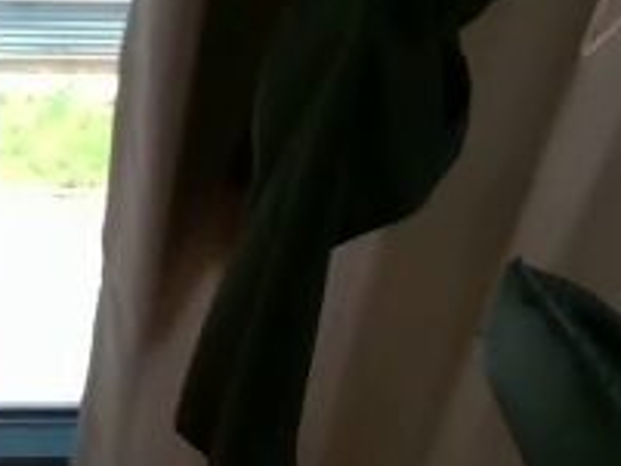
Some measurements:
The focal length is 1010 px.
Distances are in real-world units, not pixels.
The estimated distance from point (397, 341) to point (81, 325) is 19.0 in.
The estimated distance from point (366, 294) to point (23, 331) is 21.7 in.
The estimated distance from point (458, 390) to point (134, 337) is 15.4 in.
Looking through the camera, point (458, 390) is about 49.1 in away.
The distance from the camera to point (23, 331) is 55.2 in.
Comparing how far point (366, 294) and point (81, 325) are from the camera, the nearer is point (366, 294).
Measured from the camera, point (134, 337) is 44.2 in away.
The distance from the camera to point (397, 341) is 45.8 in.
